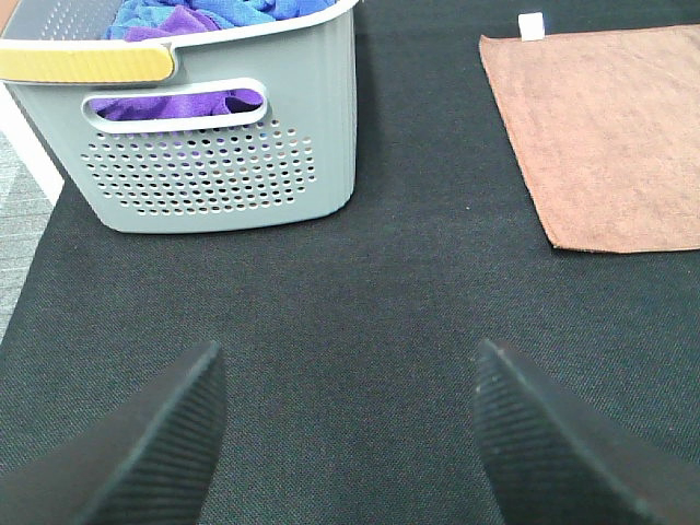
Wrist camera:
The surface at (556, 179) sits 0.49 meters from the camera.
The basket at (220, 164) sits 0.40 meters from the camera.
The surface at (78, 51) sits 0.32 meters from the camera.
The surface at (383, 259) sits 0.44 meters from the camera.
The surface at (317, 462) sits 0.34 meters from the camera.
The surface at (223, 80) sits 0.34 meters from the camera.
